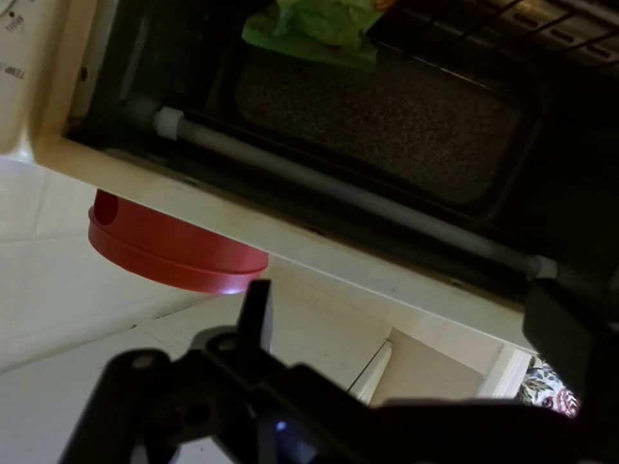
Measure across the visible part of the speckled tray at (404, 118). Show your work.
True size ≈ 22.8 cm
Opposite edges: (248, 57), (501, 159)
Size in the image = √((501 - 248)² + (159 - 57)²) = 273 px
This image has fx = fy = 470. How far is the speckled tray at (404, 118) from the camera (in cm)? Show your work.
Depth = focal length · true size / size in the image = 470 · 22.8 / 273 = 39.3 cm
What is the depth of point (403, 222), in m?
0.29
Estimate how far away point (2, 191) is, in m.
0.39
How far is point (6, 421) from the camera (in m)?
0.42
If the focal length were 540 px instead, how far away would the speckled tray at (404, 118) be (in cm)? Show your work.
Depth = focal length · true size / size in the image = 540 · 22.8 / 273 = 45.1 cm
